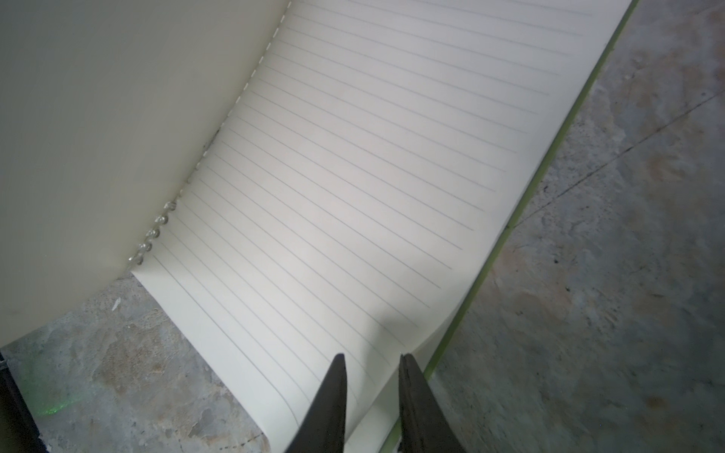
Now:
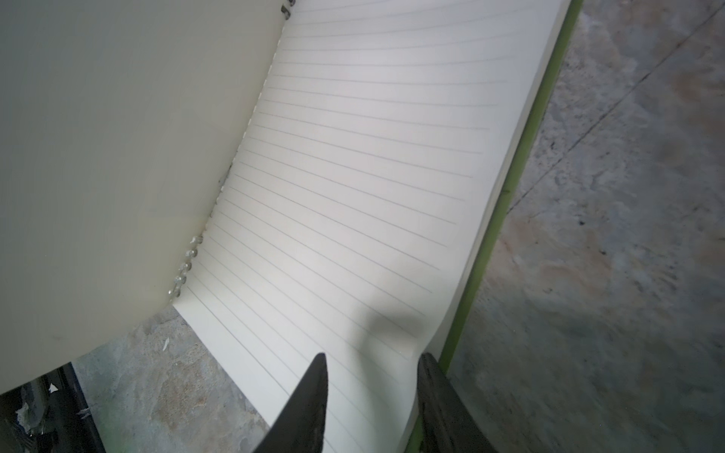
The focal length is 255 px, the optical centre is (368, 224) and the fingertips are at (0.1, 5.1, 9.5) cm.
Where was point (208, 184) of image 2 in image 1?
[191, 149]
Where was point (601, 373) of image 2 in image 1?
[547, 384]
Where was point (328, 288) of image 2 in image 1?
[322, 285]
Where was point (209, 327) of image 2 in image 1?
[175, 298]
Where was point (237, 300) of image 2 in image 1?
[214, 278]
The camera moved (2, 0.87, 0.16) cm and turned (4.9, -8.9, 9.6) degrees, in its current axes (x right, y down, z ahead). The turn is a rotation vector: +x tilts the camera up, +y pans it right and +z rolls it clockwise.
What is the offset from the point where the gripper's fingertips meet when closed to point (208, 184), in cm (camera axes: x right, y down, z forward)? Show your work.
In image 1: (191, 149)
Lens distortion: small
With the camera's turn undone = (191, 149) rotated by (-4.9, 8.9, -9.6) degrees = (239, 202)
Disparity in x = 239 - 208 = 31 px
Pixels from centre = 239 - 368 = -129 px
Depth = (focal length * move right - pixels from centre * move ahead) / disparity = (255 * 2 - (-129) * 0.16) / 31 = (510 - (-20.64)) / 31 = 530.64 / 31 = 17.1 cm
Right of the camera: about -10.8 cm
Down from the camera: about -2.5 cm
Offset = (right, down, depth) - fingertips = (-10.8, -2.5, 17.1) - (0.1, 5.1, 9.5) = (-10.9, -7.6, 7.6) cm
Between the fingers? no
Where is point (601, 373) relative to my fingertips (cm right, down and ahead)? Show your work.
In image 1: (547, 384)
Lens distortion: small
With the camera's turn undone = (547, 384) rotated by (-4.9, 8.9, -9.6) degrees = (662, 400)
Disparity in x = 662 - 601 = 61 px
Pixels from centre = 662 - 368 = 294 px
Depth = (focal length * move right - pixels from centre * move ahead) / disparity = (255 * 2 - 294 * 0.16) / 61 = (510 - 47.04) / 61 = 462.96 / 61 = 7.6 cm
Right of the camera: about 6.9 cm
Down from the camera: about 4.2 cm
Offset = (right, down, depth) - fingertips = (6.9, 4.2, 7.6) - (0.1, 5.1, 9.5) = (6.8, -0.9, -1.9) cm
Between the fingers? no
